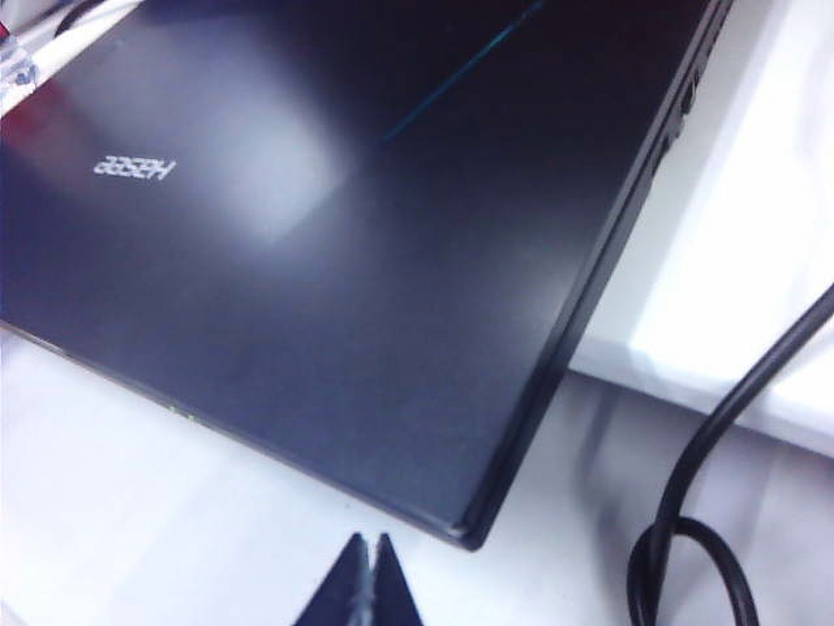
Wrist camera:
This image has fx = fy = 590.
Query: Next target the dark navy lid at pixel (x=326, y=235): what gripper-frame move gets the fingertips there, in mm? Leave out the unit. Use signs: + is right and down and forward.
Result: (-21, -12, +92)
